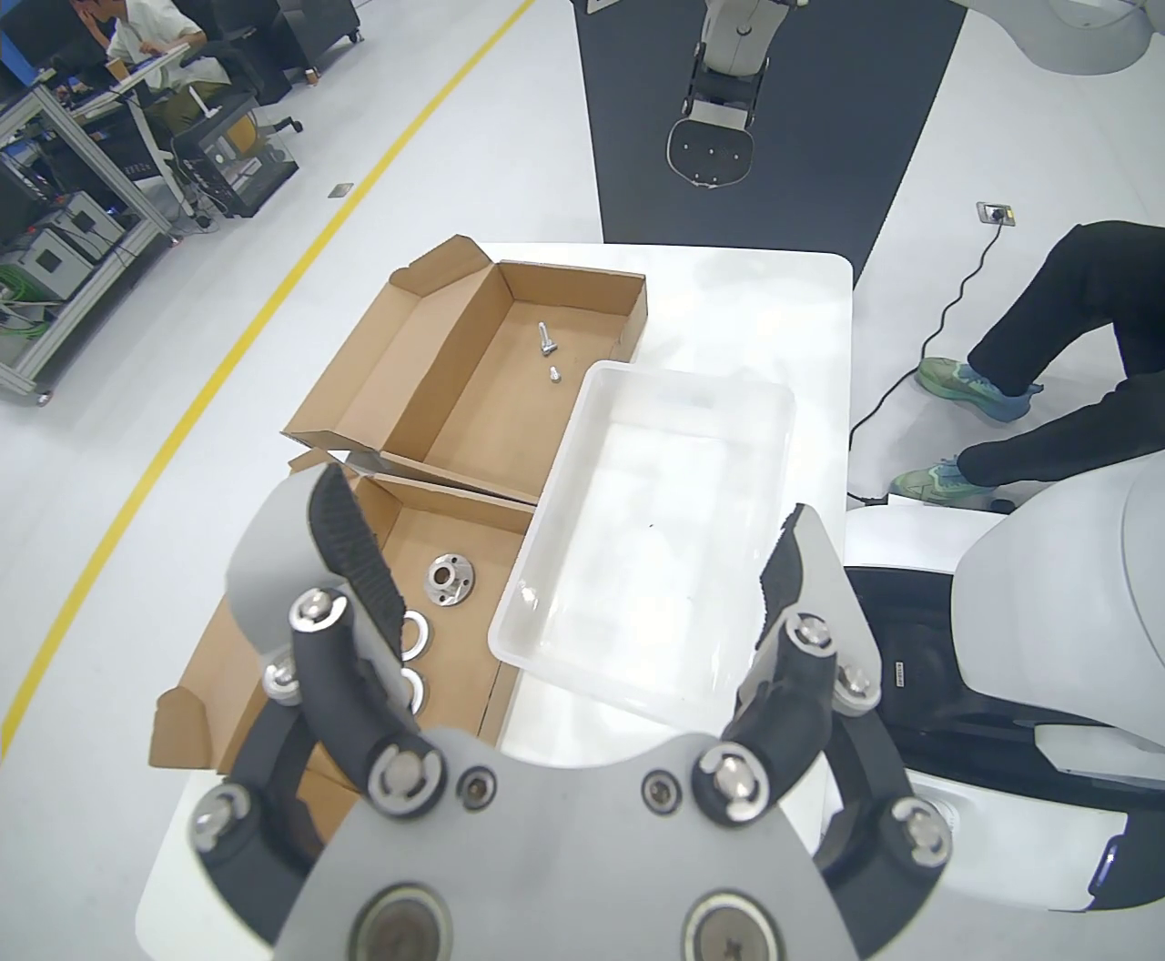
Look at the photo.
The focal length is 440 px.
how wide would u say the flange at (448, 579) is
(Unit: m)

roughly 0.054 m

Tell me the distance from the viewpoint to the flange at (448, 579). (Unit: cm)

roughly 46.8 cm

